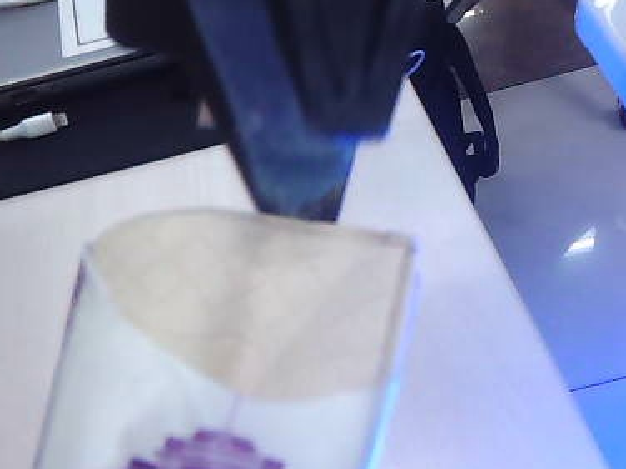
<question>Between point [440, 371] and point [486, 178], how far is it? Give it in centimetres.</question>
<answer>About 107.0 cm.</answer>
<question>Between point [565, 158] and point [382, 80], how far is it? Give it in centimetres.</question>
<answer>About 130.3 cm.</answer>
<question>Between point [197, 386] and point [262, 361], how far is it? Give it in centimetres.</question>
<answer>About 0.8 cm.</answer>
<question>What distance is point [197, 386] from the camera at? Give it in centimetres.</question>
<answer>About 8.4 cm.</answer>
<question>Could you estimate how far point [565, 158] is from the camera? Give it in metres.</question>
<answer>About 1.332 m.</answer>
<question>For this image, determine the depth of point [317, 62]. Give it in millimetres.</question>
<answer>About 99 mm.</answer>
